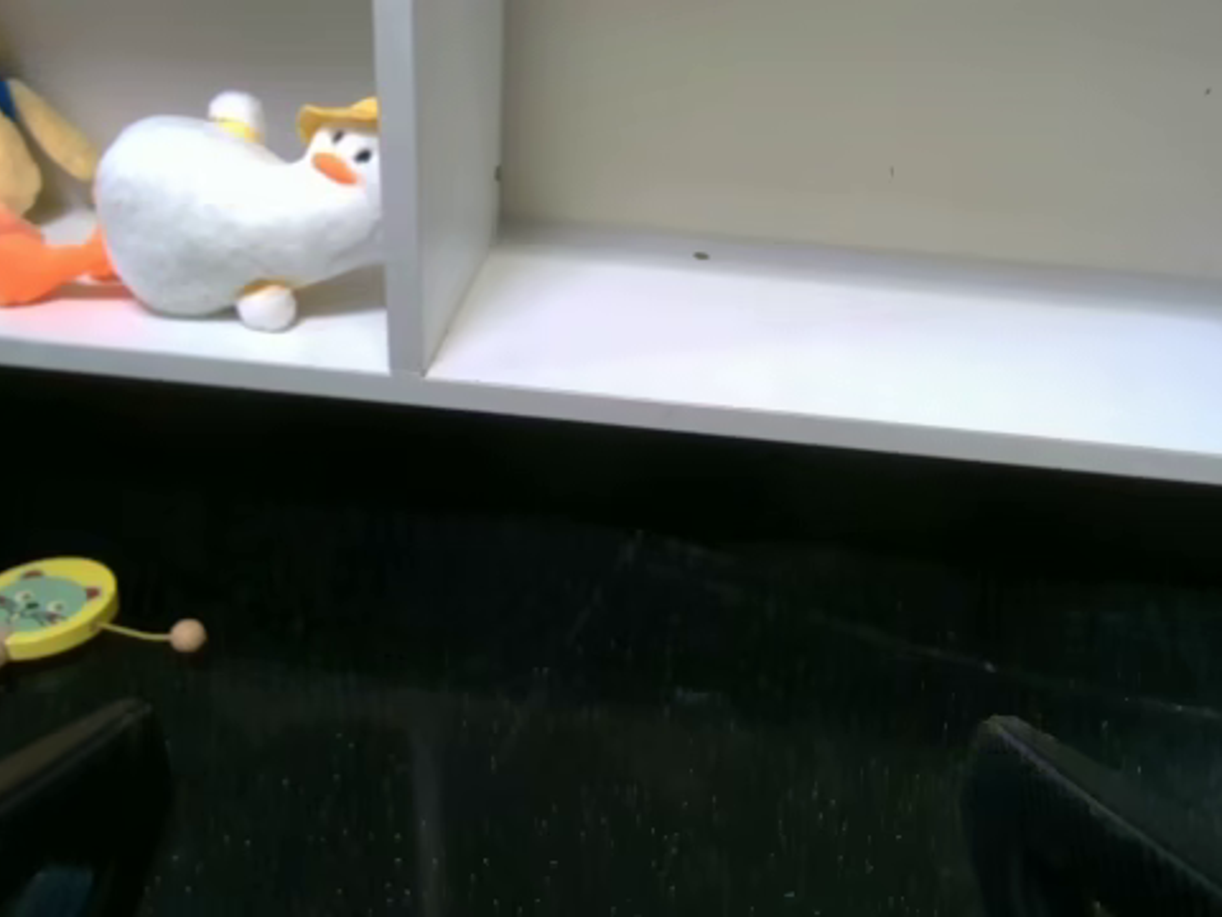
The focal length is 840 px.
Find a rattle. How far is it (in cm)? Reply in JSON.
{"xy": [42, 610], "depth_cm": 30.5}
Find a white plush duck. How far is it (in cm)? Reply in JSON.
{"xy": [232, 227], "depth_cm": 32.0}
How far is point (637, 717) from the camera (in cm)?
29.7
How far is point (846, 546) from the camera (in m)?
0.387
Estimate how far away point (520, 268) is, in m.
0.414
